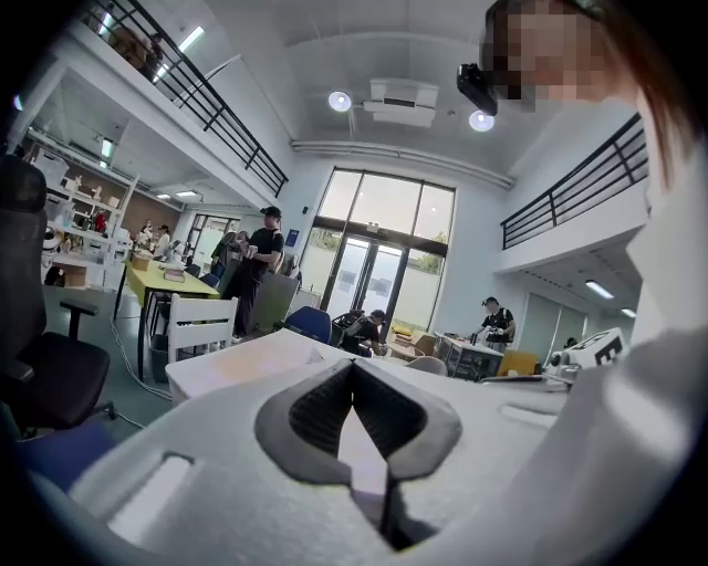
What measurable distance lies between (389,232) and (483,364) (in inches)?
133.23

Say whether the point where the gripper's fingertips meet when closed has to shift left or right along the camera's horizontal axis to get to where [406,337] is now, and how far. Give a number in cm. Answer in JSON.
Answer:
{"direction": "right", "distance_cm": 103.0}

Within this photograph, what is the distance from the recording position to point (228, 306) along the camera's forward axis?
77.7cm

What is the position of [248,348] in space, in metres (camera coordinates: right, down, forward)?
(-0.419, 0.282, 0.577)

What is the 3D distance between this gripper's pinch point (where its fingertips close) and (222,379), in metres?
0.50

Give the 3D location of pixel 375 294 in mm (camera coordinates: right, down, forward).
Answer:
(542, 379, 3953)

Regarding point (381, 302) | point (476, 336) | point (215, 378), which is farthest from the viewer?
point (381, 302)

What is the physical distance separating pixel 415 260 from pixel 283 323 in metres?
3.39

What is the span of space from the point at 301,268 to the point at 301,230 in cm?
98.3

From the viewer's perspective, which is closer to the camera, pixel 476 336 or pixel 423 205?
pixel 476 336

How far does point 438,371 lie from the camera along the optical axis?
37.10 inches

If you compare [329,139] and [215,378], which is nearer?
[215,378]

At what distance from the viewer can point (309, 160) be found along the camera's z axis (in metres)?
4.42

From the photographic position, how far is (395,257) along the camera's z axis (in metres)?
3.97

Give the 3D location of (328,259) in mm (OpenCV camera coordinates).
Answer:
(-642, -507, 4246)

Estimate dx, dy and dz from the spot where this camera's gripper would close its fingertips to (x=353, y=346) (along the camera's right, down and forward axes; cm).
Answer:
(-0.2, 73.6, 174.6)

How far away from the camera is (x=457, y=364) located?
6.351 feet

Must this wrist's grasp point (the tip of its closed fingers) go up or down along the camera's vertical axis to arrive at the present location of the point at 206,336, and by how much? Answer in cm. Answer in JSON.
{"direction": "down", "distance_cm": 23.7}

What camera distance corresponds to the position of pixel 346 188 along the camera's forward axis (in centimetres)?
445.7

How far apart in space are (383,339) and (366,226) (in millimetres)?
2839

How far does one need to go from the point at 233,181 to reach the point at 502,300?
254.59 inches

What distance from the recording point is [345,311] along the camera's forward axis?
4027mm

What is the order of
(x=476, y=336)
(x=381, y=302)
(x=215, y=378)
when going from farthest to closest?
(x=381, y=302) > (x=476, y=336) > (x=215, y=378)

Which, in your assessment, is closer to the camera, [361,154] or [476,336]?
[476,336]

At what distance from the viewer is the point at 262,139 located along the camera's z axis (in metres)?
3.08

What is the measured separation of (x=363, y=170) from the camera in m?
4.39

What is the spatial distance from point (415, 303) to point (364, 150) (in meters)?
4.17
